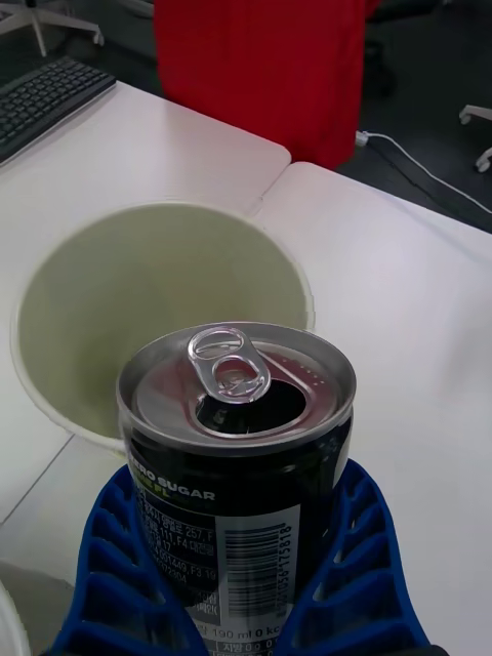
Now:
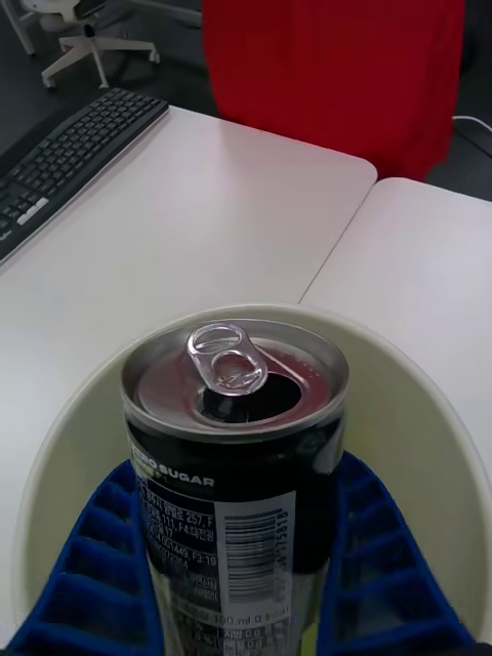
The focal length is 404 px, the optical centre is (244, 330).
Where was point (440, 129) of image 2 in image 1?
[345, 130]
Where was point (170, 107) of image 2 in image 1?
[117, 82]
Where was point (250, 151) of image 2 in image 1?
[188, 128]
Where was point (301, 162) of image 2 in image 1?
[231, 142]
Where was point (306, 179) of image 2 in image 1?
[234, 156]
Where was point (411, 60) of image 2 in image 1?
[320, 69]
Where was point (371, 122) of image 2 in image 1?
[289, 115]
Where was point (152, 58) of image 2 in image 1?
[96, 40]
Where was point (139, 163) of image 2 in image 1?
[87, 127]
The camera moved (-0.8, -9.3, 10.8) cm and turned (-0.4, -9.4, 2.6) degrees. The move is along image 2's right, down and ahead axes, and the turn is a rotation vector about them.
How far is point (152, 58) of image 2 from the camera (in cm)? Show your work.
Match in image 1: (96, 40)
Lens distortion: small
Corrected for the turn = (96, 40) rotated by (0.4, 9.4, -2.6) degrees = (155, 55)
Parallax in x = 155 - 152 = 3 px, too small to triangulate
Estimated depth: about 252.4 cm
